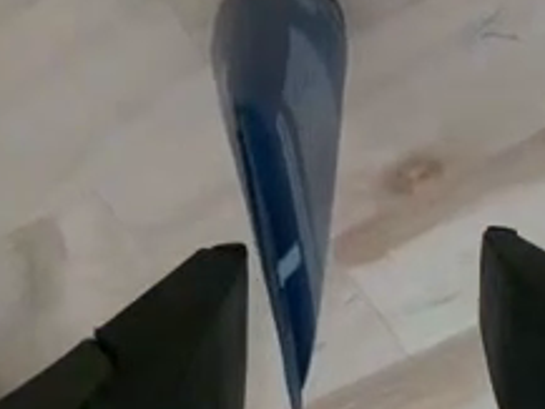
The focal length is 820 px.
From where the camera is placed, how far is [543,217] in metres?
0.22

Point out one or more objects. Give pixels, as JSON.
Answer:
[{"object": "dark blue tube", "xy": [277, 161]}]

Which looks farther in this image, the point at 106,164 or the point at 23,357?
the point at 23,357

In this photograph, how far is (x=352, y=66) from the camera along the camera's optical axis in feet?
0.64

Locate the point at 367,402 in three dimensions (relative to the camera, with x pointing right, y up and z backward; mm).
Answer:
(29, -60, -255)

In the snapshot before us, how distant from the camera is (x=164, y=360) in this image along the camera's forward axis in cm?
7.3

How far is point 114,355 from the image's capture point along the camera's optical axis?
0.07 meters

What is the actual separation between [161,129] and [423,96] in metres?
0.07

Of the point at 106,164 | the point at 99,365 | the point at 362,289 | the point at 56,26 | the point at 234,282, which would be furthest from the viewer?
the point at 362,289

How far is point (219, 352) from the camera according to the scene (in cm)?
8.4

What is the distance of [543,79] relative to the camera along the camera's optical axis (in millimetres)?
195

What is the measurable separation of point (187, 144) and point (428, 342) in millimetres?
93

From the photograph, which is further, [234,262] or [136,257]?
[136,257]

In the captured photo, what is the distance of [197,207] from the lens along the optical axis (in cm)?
21.7

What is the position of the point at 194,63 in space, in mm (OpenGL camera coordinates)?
(-19, 34, -195)

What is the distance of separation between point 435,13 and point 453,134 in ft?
0.11

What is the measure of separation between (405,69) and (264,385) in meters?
0.11

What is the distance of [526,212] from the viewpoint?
216 millimetres
